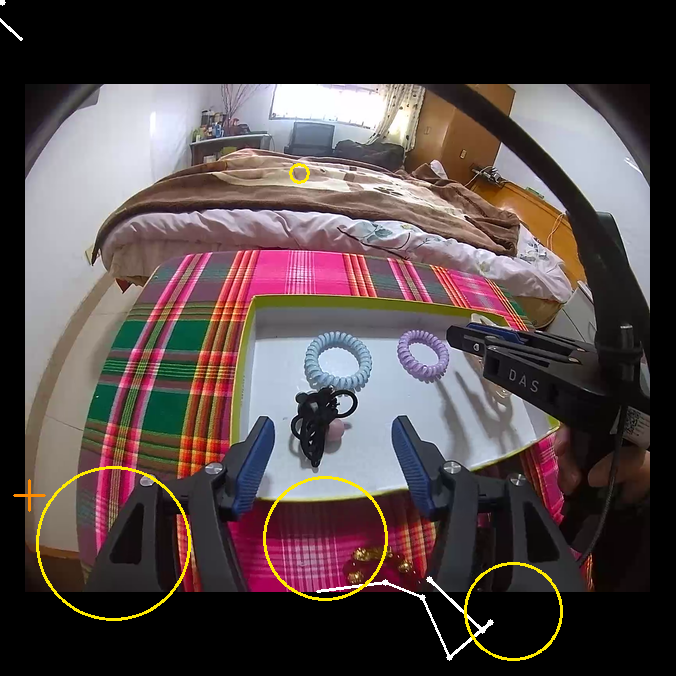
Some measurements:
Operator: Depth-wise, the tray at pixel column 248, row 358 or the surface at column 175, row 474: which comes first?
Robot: surface at column 175, row 474
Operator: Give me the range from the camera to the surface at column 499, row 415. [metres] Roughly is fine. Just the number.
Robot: 0.19
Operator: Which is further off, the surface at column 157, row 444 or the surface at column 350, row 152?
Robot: surface at column 350, row 152
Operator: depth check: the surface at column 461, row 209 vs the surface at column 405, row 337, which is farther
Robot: surface at column 461, row 209
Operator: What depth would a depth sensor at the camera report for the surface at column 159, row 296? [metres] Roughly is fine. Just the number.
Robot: 0.21
